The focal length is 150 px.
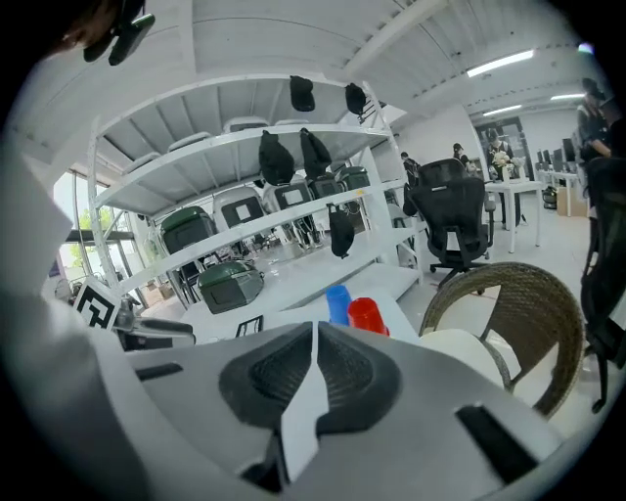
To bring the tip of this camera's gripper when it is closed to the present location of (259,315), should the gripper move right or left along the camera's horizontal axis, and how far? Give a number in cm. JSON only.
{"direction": "left", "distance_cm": 23.4}

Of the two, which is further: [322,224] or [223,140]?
[322,224]

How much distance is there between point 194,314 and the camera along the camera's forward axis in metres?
0.757

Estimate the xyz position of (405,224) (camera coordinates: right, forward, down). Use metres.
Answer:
(1.109, 1.688, -0.329)

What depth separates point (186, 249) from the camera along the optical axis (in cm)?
47.4

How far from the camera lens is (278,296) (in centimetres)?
73.4

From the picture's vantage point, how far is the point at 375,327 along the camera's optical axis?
0.211 metres

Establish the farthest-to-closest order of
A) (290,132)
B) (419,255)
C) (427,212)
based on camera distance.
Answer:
(419,255) > (427,212) > (290,132)

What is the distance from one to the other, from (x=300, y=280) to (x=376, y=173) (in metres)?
1.457

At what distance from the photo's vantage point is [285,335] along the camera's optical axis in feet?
0.282

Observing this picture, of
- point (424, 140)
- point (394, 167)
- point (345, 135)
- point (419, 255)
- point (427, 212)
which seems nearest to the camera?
point (345, 135)

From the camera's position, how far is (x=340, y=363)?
79mm

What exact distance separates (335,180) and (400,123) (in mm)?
4209

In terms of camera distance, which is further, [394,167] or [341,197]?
[394,167]

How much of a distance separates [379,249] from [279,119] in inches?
53.18

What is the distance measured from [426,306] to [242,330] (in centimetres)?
133.4

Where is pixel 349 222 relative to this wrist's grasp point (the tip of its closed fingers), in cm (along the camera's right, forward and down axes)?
(16.7, 60.8, -19.2)

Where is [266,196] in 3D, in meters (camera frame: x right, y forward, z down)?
(-0.307, 0.834, -0.329)

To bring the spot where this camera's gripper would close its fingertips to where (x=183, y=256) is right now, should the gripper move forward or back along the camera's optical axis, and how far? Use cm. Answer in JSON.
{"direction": "forward", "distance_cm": 36.3}

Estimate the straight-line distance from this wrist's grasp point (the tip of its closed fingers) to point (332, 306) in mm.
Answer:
200

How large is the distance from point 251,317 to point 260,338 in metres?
0.623

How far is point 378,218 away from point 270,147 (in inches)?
55.00

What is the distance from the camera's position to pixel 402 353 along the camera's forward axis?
59mm

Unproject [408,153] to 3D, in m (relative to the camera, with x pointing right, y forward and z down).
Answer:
(2.739, 3.554, -2.943)

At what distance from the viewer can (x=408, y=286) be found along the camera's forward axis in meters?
1.185

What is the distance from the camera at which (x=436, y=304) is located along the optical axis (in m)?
0.477

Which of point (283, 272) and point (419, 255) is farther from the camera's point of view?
point (419, 255)
